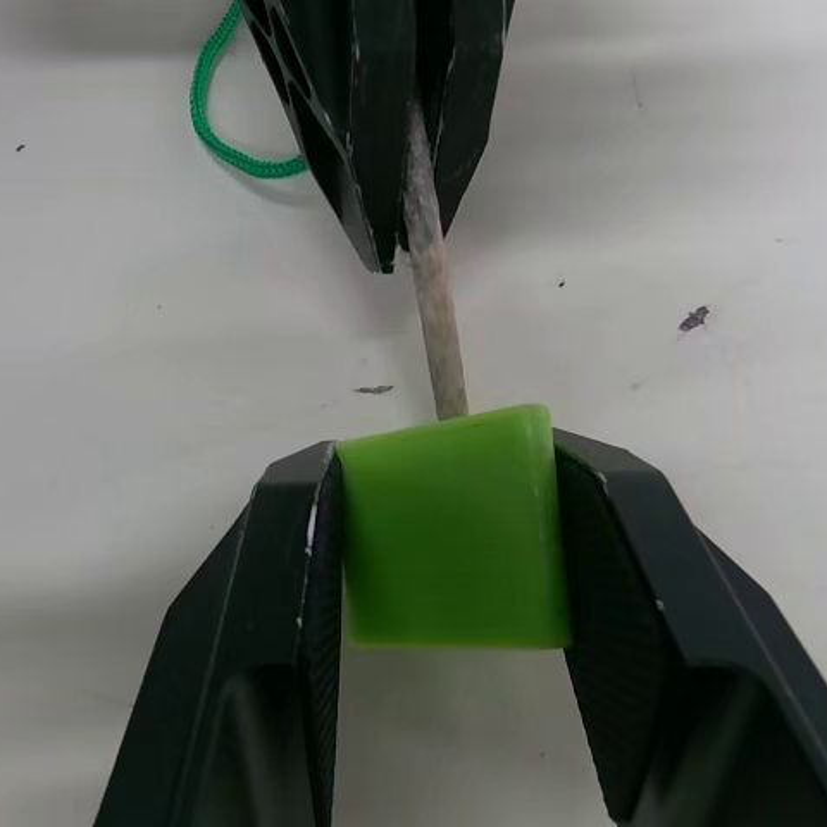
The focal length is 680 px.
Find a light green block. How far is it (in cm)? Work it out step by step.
Location: (455, 526)
Endpoints: (441, 422), (460, 647)
Size in pixels = √((460 - 441)² + (647 - 422)²) = 226 px
Real size ≈ 2.8 cm
Distance = focal length · real size / size in pixels = 680 · 2.8 / 226 = 8.4 cm
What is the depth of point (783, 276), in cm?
12.1
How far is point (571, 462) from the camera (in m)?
0.080
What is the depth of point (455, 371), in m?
0.098
